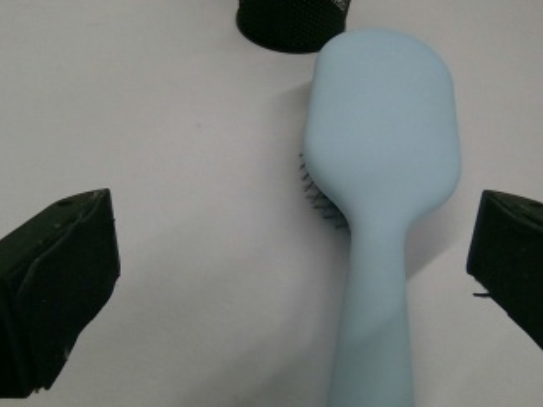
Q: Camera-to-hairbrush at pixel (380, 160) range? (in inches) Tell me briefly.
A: 6.2 inches from the camera.
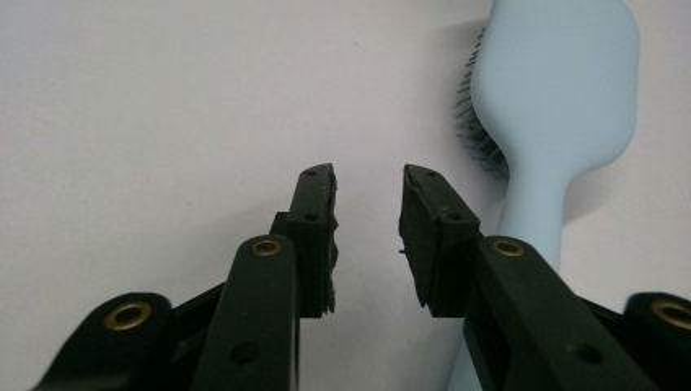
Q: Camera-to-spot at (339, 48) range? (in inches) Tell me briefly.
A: 7.6 inches from the camera.
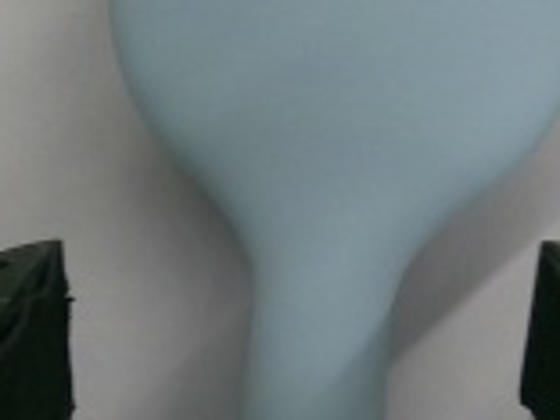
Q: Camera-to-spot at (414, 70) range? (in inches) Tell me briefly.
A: 4.5 inches from the camera.
